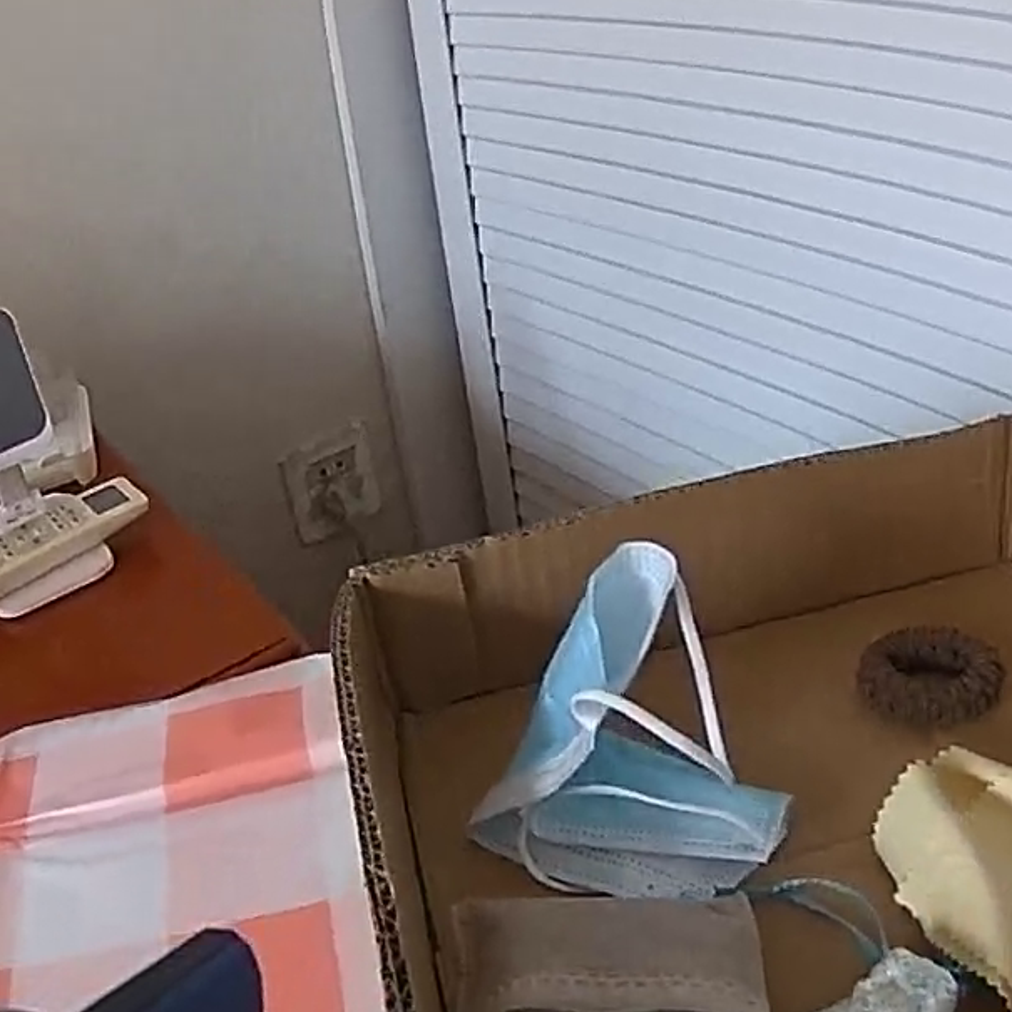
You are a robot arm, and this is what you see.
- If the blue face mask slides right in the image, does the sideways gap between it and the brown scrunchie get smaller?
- yes
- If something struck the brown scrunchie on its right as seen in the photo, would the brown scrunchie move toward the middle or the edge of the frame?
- the middle
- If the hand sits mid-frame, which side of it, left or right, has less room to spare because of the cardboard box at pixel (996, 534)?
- right
